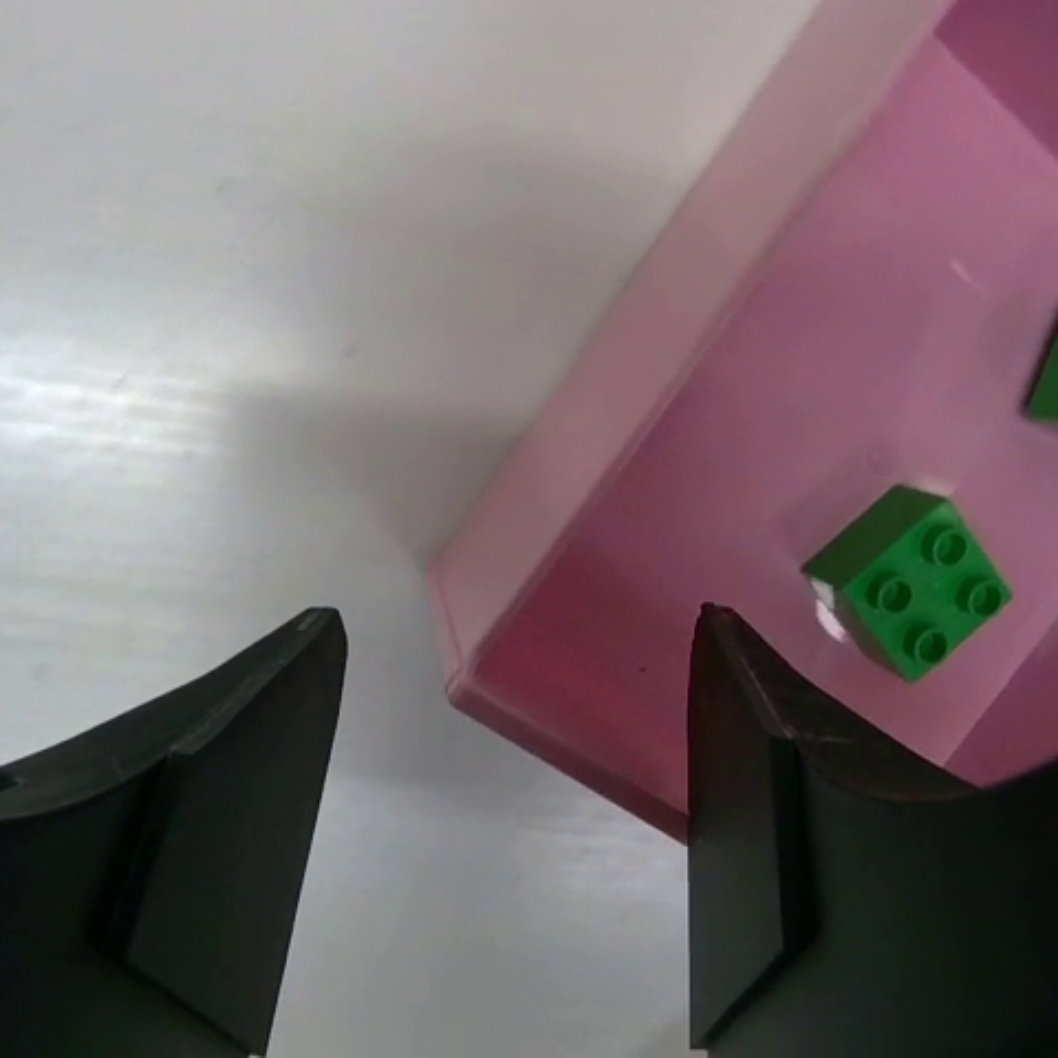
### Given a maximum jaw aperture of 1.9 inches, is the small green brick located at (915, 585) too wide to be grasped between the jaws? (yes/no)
no

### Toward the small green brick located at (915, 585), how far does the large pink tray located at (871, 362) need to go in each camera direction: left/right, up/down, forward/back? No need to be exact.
0 inches to the right, then 2 inches down, then 0 inches back

